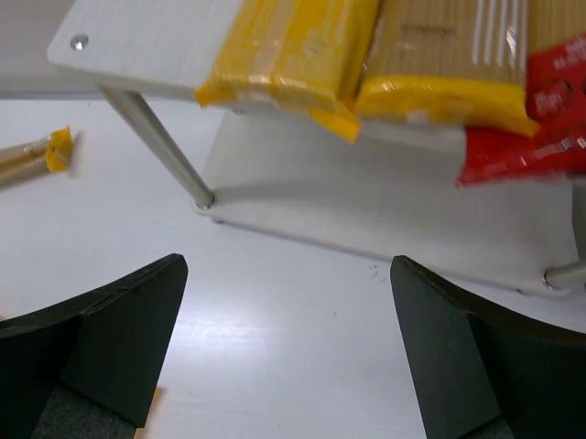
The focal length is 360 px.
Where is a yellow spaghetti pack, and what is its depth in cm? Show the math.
Location: (294, 54)
Edge pixels: (221, 47), (360, 70)
Size in the image = √((360 - 221)² + (70 - 47)²) = 141 px
Physical size ≈ 7.8 cm
Distance = focal length · physical size / size in the image = 360 · 7.8 / 141 = 19.9 cm
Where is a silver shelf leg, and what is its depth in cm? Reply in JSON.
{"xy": [129, 104], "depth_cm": 27.5}
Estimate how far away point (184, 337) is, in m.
0.51
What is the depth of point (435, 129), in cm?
19.1
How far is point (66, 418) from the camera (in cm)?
7.7
